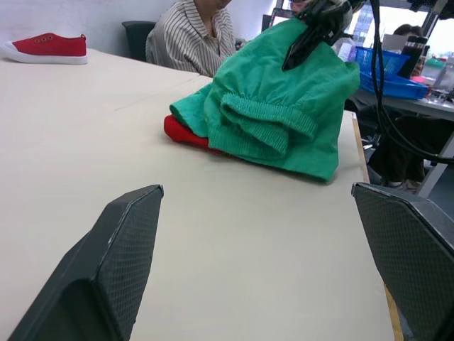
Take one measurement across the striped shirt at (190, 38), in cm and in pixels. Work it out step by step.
Physical span: about 32.8 cm
Opposite edges: (147, 38), (234, 38)
Apparent span = 234 - 147 = 87 px
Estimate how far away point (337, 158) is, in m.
0.361
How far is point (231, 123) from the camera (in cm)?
37.3
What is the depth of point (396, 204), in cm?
7.6
